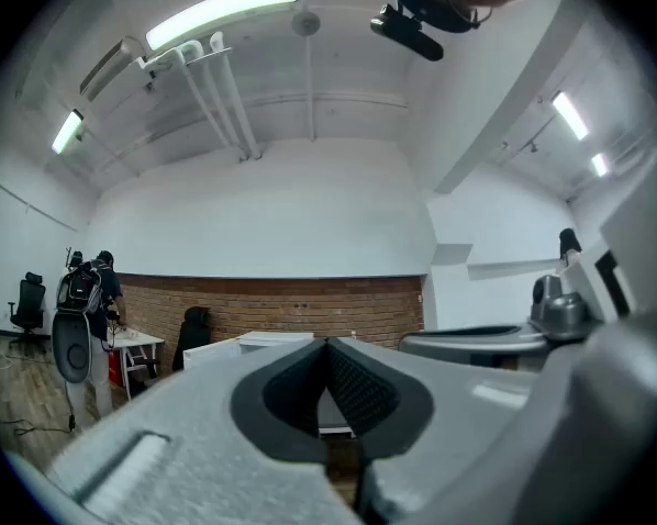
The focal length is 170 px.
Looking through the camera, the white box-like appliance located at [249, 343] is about 84.2 cm away.
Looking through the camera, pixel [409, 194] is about 152.8 cm away.
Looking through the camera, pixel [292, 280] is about 143.4 cm away.
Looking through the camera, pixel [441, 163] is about 112.6 cm away.
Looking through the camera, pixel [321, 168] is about 157.8 cm away.
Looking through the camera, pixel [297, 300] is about 139.3 cm away.
